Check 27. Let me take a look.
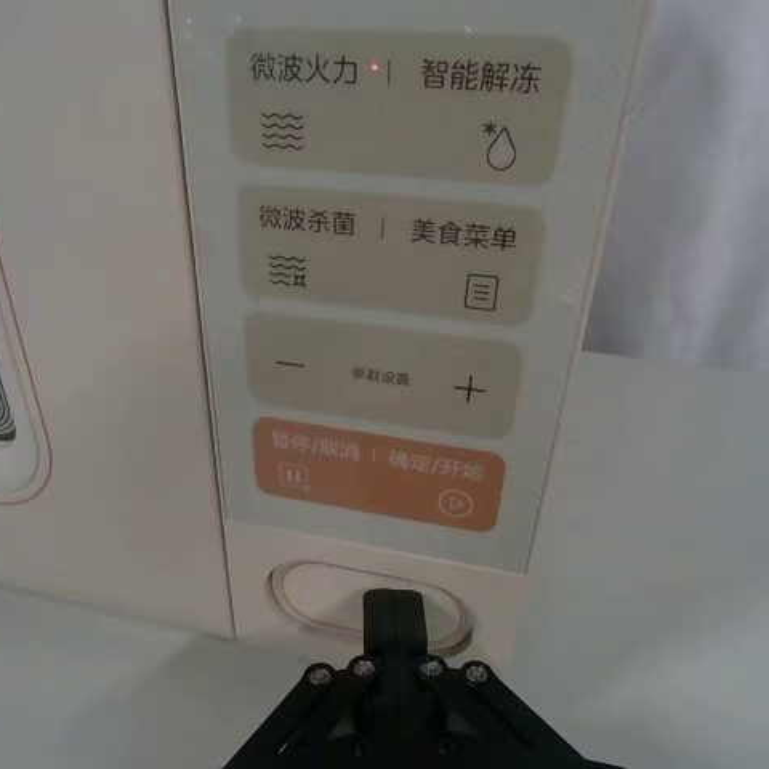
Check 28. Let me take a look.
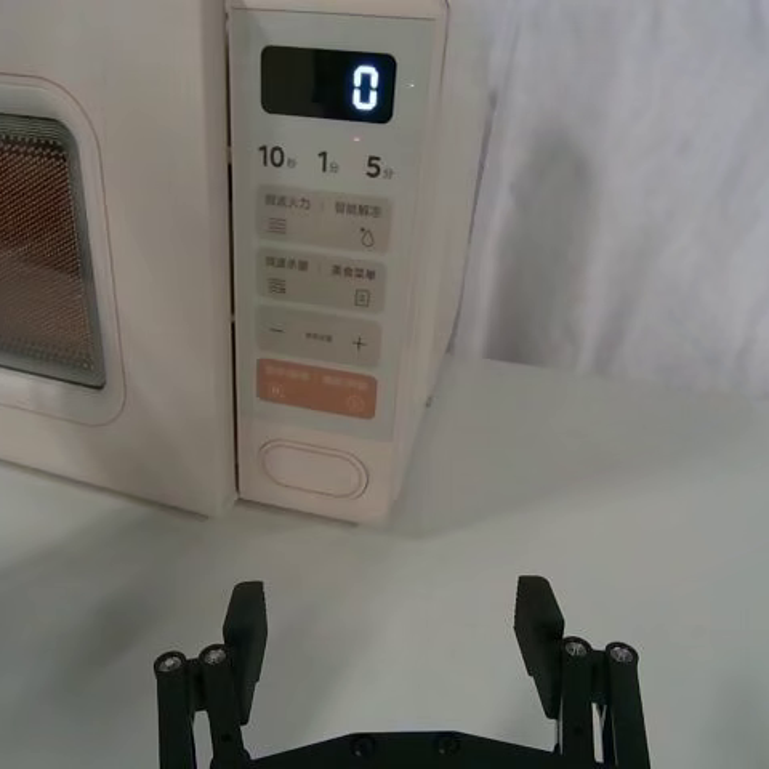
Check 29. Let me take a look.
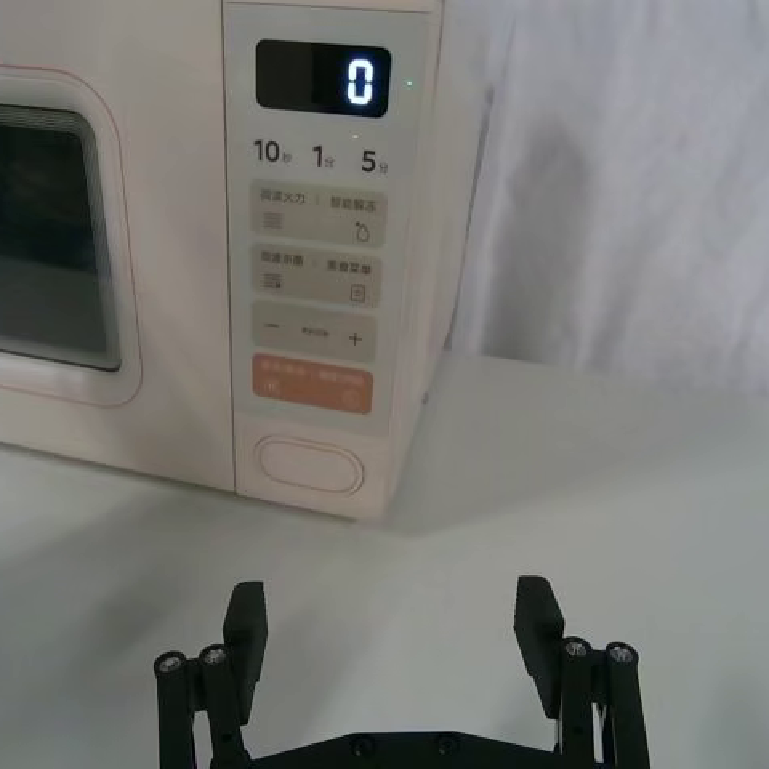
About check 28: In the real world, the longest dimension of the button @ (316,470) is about 0.056 metres.
